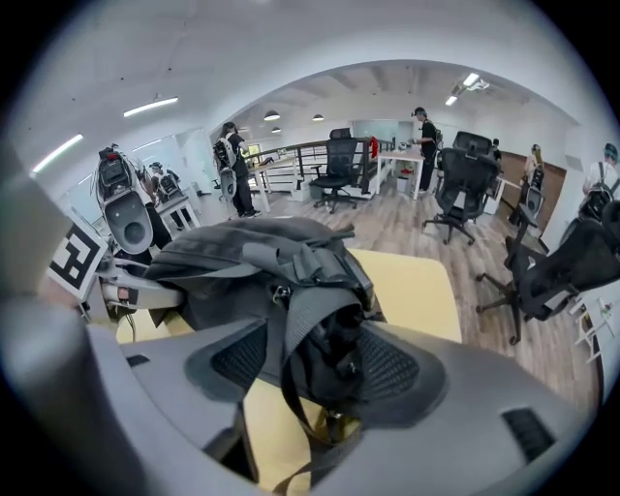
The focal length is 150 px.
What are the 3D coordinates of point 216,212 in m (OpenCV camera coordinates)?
(-2.280, -0.864, 3.031)

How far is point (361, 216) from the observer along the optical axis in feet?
6.378

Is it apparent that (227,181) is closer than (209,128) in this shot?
Yes

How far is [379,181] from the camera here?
252.6cm

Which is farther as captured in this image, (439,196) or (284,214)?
(284,214)

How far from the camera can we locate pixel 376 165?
2632 millimetres

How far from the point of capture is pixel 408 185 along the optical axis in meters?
2.663

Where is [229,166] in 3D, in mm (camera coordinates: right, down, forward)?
(-1204, -1194, 1761)

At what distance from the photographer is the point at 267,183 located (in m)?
3.320

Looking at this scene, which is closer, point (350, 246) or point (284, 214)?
point (350, 246)

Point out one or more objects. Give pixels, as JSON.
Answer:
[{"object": "shoulder strap", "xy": [311, 319]}]

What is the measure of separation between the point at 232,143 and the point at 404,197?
300.7 centimetres

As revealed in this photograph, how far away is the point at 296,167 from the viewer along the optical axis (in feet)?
9.435

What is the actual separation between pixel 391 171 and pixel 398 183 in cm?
188.4

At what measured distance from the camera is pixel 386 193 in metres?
2.619

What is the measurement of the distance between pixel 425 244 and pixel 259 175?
2.438 m

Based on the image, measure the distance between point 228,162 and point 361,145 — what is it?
2.054 meters

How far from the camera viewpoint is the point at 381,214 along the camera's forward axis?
1944 mm
